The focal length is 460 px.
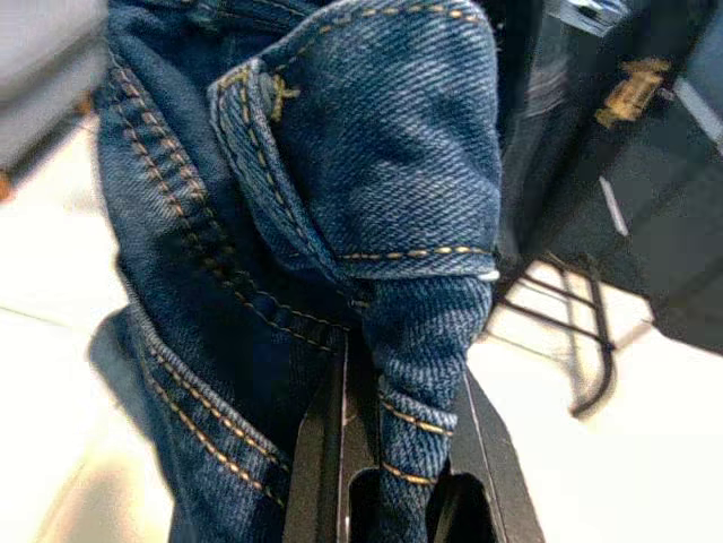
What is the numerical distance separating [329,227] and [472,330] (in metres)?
0.03

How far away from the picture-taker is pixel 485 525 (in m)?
0.06

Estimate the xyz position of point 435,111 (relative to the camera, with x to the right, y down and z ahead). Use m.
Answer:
(0.011, -0.024, 0.068)

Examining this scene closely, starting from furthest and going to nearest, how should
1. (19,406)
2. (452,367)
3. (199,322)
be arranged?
(19,406) → (199,322) → (452,367)

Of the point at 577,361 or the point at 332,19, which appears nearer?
the point at 332,19

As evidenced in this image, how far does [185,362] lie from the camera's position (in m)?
0.11

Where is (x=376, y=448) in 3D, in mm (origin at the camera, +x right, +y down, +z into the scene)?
(2, 26, 67)

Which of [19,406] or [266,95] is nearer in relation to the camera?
[266,95]

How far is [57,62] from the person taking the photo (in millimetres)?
858

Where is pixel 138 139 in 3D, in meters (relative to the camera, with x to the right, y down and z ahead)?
(-0.056, -0.032, 0.113)

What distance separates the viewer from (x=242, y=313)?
0.10m

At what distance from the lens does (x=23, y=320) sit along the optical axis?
2.688ft

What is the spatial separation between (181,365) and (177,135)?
5.6cm

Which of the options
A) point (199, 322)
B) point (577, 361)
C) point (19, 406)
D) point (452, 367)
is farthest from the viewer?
point (577, 361)

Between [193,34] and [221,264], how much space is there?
56mm

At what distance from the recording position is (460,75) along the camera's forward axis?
0.07 metres

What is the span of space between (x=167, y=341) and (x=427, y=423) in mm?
73

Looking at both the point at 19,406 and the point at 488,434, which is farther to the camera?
the point at 19,406

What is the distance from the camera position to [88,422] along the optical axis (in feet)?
2.45

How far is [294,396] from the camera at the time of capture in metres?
0.10

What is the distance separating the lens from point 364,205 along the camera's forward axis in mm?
72

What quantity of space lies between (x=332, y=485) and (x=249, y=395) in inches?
1.56
